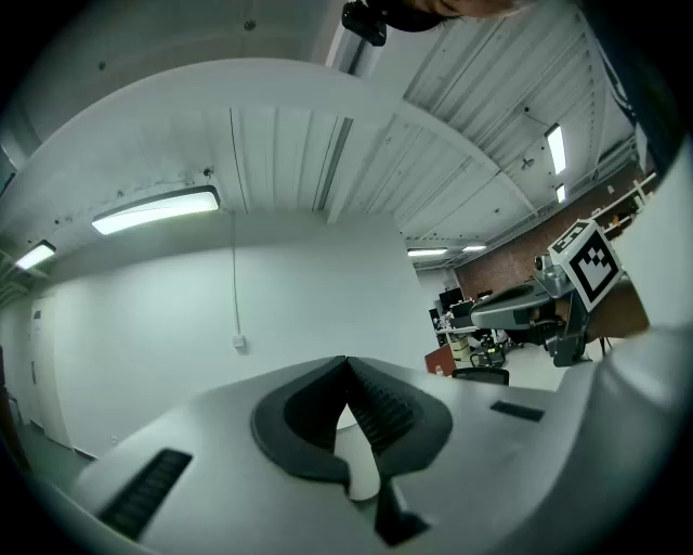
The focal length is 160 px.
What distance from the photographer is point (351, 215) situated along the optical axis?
2018mm

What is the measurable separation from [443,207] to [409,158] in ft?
4.54

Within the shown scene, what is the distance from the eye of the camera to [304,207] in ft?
5.88

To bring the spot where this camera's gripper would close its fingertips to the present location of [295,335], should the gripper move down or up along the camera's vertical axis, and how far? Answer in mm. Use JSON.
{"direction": "down", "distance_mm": 440}

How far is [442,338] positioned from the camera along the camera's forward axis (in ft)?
13.57

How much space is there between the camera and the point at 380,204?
208.0 cm

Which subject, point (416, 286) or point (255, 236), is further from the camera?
point (416, 286)

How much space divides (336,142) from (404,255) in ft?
5.06

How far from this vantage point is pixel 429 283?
5324mm

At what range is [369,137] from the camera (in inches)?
36.83

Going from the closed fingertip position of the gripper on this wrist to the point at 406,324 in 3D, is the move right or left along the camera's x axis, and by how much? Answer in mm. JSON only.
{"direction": "right", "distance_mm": 683}

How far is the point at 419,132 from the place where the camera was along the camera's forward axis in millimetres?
1115

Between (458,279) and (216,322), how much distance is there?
7401mm

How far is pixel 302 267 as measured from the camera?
61.97 inches

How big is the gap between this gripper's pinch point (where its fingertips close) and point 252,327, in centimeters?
143.7

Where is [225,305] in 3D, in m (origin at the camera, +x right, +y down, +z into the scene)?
(-1.040, 0.228, 1.223)

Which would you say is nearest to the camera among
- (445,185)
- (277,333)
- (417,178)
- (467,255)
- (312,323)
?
(277,333)

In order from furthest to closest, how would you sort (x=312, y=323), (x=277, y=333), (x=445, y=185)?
(x=445, y=185) > (x=312, y=323) > (x=277, y=333)

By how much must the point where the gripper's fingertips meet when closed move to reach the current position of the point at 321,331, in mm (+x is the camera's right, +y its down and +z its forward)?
(-238, 422, 1329)

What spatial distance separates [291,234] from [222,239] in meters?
0.71

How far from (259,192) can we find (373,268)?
144.7 cm

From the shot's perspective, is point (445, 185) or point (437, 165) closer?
point (437, 165)

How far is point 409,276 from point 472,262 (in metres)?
5.49

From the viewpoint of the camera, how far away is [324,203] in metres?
1.80

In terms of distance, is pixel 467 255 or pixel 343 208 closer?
pixel 343 208

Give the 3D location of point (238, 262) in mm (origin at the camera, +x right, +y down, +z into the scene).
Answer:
(-1005, -149, 1371)

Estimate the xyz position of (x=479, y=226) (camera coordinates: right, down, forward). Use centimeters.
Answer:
(330.6, -131.8, 333.4)
